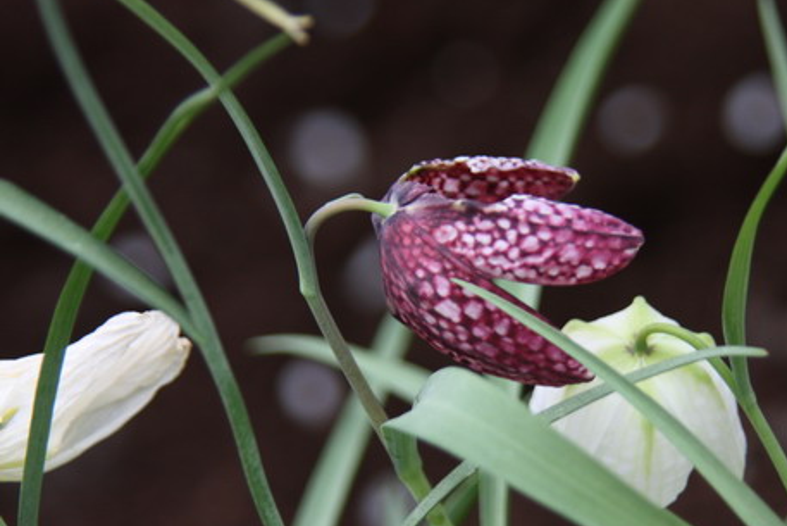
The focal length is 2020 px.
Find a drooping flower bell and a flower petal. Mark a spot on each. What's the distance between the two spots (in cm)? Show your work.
Drooping flower bell: at (484, 250), depth ≈ 31.4 cm
Flower petal: at (531, 238), depth ≈ 31.2 cm
Difference in the image plane ≈ 0.7 cm
Depth difference = 31.4 - 31.2 = 0.2 cm
Total distance = √(difference in the image plane² + depth difference²) = √(0.7² + 0.2²) = 0.7 cm
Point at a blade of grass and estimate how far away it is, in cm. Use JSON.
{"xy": [710, 469], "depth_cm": 28.9}
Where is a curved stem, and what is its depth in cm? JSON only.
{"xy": [780, 471], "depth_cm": 32.1}
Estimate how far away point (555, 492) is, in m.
0.273
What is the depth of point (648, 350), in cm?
34.2
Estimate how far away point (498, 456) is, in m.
0.276
